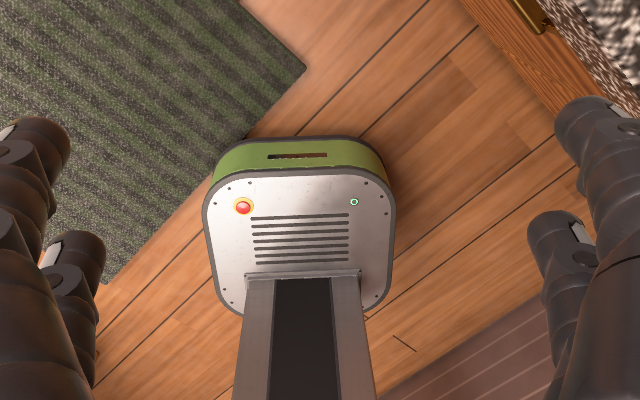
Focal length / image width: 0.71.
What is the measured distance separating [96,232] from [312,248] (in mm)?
677

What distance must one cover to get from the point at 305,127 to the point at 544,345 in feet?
3.322

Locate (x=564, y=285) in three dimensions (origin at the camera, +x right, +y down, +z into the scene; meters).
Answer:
(0.062, 0.022, 0.116)

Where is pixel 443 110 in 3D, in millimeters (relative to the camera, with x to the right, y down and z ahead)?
(326, -237, 1215)

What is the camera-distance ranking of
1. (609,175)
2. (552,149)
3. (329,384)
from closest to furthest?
(609,175) → (329,384) → (552,149)

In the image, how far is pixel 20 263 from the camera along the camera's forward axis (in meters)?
0.070

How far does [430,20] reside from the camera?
1.095 meters

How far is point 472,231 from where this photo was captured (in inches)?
56.17

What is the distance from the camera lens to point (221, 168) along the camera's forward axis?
1.093 metres

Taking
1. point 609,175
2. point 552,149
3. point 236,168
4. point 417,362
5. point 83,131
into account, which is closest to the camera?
point 609,175

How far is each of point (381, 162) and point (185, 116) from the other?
515mm

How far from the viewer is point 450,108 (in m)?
1.213

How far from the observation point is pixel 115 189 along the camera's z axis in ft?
4.190

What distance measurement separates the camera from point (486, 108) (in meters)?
1.216

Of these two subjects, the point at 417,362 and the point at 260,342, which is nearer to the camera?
the point at 260,342

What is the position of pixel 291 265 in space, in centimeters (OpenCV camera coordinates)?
(-7.1, 16.4, 115.0)

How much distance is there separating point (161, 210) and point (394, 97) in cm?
72.3

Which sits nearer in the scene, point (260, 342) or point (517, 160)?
point (260, 342)

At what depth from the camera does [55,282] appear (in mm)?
118

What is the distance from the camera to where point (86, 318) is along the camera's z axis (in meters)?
0.114

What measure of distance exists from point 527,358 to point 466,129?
77.4 cm

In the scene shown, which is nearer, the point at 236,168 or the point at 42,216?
the point at 42,216

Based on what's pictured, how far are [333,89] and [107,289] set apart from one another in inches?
38.59
